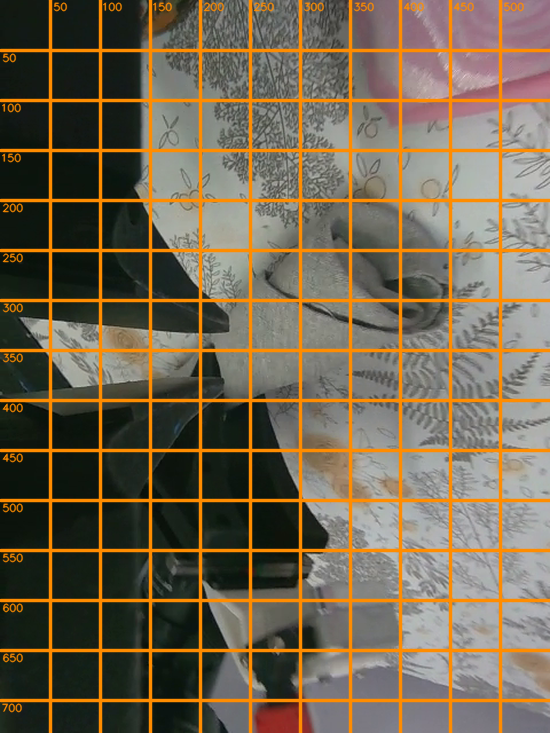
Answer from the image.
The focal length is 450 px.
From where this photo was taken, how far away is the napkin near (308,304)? Approx. 8.2 in
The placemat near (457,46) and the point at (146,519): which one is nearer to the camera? The placemat near (457,46)
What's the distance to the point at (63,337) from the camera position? Approx. 14.8 in
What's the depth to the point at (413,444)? Approx. 11.3 in
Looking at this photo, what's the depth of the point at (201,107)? Approx. 8.2 in
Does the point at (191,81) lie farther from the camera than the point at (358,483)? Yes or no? No
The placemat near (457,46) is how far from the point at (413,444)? Approx. 8.4 in
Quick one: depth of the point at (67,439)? Approx. 1.9 in
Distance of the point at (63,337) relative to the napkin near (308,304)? Approx. 10.1 in
